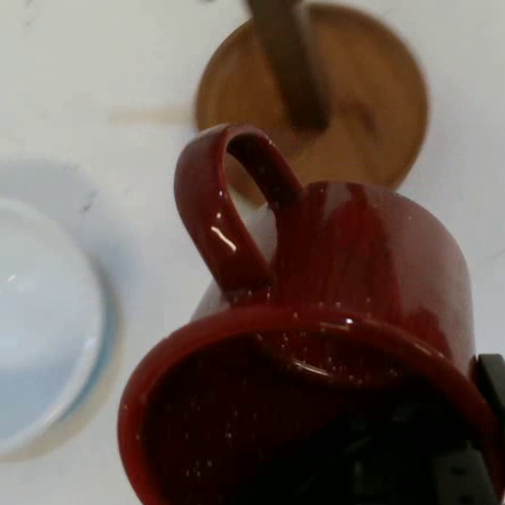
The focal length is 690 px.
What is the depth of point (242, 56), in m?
0.463
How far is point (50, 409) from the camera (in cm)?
36.1
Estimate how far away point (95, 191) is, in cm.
46.3
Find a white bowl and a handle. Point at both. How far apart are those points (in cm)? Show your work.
White bowl: at (31, 320), depth ≈ 44.0 cm
Handle: at (227, 212), depth ≈ 13.4 cm
Difference across the image ≈ 18.1 cm
Depth difference = 44.0 - 13.4 = 30.6 cm
Distance = √(difference across the image² + depth difference²) = √(18.1² + 30.6²) = 35.6 cm
